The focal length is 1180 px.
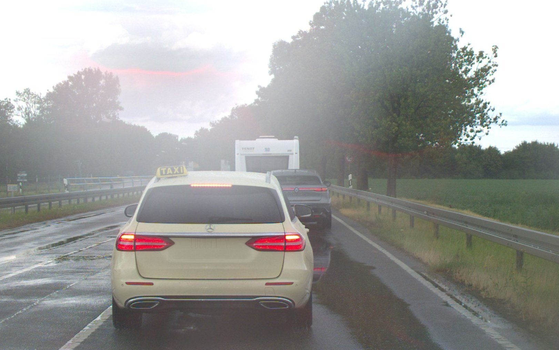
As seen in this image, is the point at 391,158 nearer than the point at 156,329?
No

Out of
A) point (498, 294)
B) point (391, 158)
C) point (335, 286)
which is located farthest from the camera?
point (391, 158)

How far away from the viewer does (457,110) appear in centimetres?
5866

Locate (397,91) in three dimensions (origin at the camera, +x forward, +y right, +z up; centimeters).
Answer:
(5809, 579, 407)

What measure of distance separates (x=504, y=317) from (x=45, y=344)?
4.65 meters

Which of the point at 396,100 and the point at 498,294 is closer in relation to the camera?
the point at 498,294

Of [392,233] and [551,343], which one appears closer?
[551,343]

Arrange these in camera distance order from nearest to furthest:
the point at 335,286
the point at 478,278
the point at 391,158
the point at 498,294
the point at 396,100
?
the point at 335,286, the point at 498,294, the point at 478,278, the point at 396,100, the point at 391,158

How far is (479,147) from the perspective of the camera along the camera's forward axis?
58.8 metres

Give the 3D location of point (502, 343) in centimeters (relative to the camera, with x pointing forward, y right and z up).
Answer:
(1032, 196, -147)

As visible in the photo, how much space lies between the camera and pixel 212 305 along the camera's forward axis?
976cm

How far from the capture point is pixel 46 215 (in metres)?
37.9

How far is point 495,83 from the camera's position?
200ft

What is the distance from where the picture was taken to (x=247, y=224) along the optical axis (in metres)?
9.99

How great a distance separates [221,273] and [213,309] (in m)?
0.31

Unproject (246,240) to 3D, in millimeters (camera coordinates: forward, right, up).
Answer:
(9927, -276, -549)

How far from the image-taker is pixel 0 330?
1113 centimetres

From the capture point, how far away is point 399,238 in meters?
24.1

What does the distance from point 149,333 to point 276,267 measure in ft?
4.08

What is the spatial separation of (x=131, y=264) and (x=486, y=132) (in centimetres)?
5349

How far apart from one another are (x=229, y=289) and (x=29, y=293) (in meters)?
5.27

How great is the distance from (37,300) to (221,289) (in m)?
4.44

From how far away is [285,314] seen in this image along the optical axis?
32.1 feet
